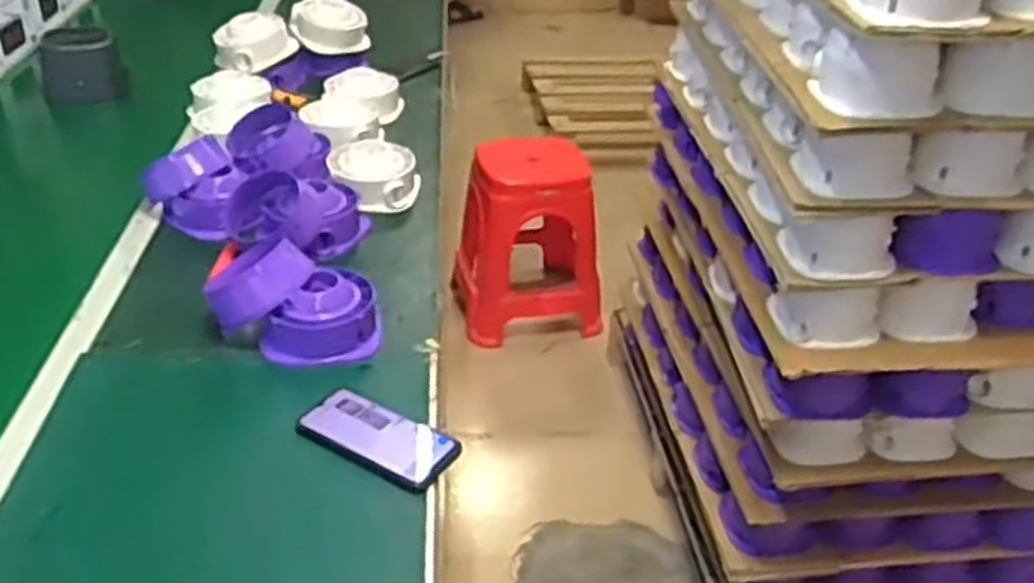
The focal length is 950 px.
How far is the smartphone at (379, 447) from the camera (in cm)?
96.2
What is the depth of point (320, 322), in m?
1.058
